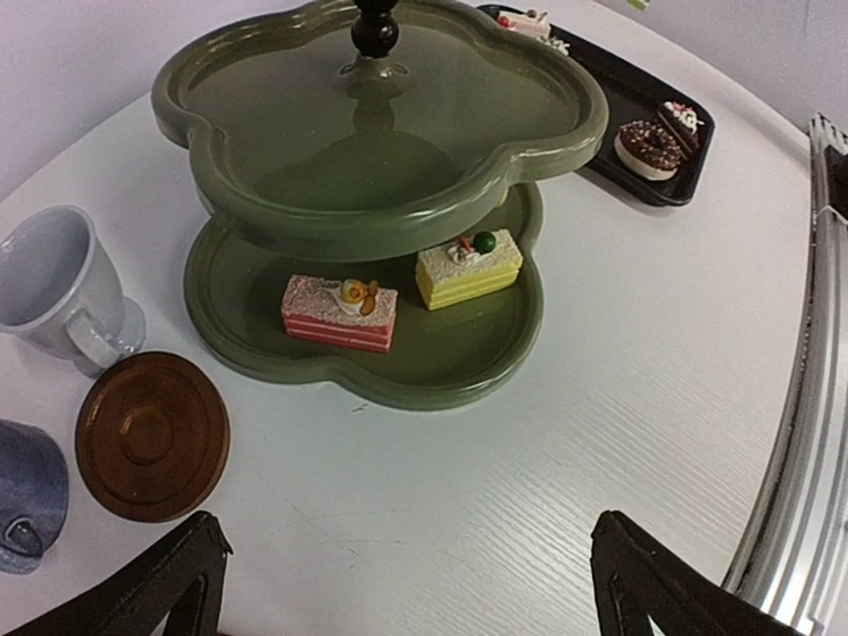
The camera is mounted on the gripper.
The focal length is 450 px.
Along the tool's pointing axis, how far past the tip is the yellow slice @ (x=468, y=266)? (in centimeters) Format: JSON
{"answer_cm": 20.2}

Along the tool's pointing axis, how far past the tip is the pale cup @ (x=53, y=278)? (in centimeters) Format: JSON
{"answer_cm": 15.2}

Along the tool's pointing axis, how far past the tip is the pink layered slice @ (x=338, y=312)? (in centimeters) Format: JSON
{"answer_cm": 16.9}

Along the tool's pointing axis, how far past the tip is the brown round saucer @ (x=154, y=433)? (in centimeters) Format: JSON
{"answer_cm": 12.3}

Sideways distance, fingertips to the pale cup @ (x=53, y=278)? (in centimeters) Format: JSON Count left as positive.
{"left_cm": 23.2}

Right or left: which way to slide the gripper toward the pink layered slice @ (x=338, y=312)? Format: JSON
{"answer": "left"}

